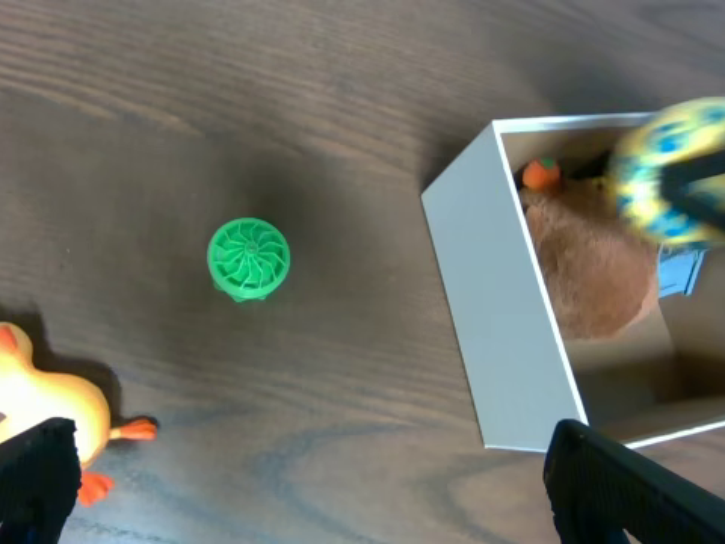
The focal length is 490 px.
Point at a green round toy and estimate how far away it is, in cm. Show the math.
Pixel: (249, 247)
Edges: (243, 218), (254, 299)
Apparent size = sqrt((254 - 243)^2 + (299 - 218)^2) = 82 px
Real size: about 5.2 cm
Depth = focal length * real size / apparent size = 490 * 5.2 / 82 = 31.1 cm
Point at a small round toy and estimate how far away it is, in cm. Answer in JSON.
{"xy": [706, 126], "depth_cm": 21.4}
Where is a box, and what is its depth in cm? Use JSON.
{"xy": [683, 378], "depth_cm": 37.3}
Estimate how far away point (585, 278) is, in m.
0.32
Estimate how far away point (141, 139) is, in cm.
34.3
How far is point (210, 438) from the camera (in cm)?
29.6
